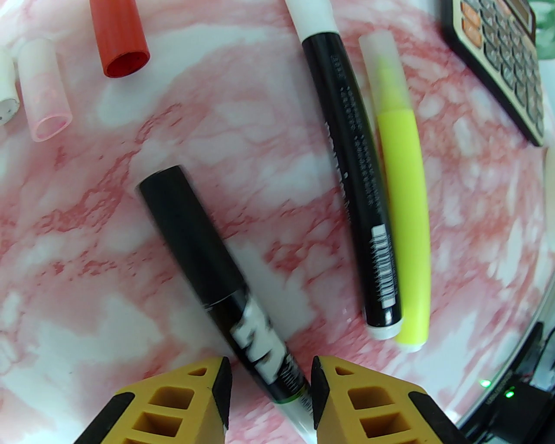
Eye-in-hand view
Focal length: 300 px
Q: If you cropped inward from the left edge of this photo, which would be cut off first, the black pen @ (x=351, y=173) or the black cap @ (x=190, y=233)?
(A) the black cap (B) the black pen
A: A
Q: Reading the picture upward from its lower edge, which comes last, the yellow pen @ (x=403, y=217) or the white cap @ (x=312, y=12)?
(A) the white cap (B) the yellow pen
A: A
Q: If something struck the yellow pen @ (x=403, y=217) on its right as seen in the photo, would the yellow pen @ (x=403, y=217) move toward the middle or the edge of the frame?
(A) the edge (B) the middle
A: B
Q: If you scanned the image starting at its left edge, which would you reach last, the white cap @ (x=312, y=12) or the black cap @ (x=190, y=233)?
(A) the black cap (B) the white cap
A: B
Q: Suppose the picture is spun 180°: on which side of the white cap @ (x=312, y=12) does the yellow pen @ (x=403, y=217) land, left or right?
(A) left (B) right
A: A
